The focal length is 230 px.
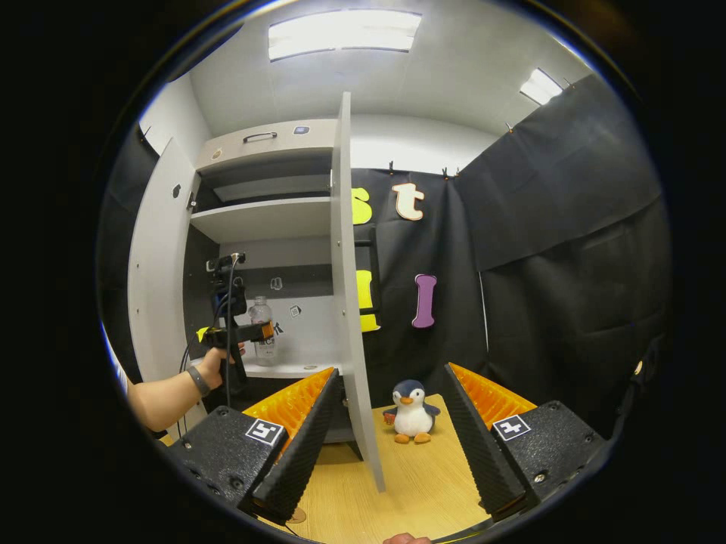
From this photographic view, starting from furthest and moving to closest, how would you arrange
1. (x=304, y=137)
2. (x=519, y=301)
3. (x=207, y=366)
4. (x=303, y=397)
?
1. (x=519, y=301)
2. (x=304, y=137)
3. (x=207, y=366)
4. (x=303, y=397)

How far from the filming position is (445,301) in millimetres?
1033

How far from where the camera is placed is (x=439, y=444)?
15.91 inches

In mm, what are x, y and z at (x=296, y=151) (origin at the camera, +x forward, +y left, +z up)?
(501, 183, 367)

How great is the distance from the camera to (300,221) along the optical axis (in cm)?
64.3

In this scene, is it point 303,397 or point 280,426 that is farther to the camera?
point 303,397

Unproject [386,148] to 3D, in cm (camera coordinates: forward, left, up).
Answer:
(119.1, -11.8, 86.6)

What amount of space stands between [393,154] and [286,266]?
3.183 ft

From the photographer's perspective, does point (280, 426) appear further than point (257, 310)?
No

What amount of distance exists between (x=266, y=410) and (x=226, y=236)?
77.4 cm

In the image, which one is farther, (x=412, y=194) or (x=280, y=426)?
(x=412, y=194)

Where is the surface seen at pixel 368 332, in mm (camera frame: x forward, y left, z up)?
(967, -22, -294)

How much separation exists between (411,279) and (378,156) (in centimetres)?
83.1

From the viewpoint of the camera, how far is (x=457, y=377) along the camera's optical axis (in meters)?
0.114

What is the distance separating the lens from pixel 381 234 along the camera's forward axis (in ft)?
3.447

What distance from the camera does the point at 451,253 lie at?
3.489 feet

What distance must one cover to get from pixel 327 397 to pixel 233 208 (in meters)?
0.559

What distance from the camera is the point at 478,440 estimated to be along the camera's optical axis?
5.8cm

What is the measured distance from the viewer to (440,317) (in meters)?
1.027

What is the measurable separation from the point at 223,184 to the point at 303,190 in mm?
305

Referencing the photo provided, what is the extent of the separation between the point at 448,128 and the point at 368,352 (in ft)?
6.001

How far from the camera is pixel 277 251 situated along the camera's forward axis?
808 millimetres

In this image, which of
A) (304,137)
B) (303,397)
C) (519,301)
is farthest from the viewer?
(519,301)
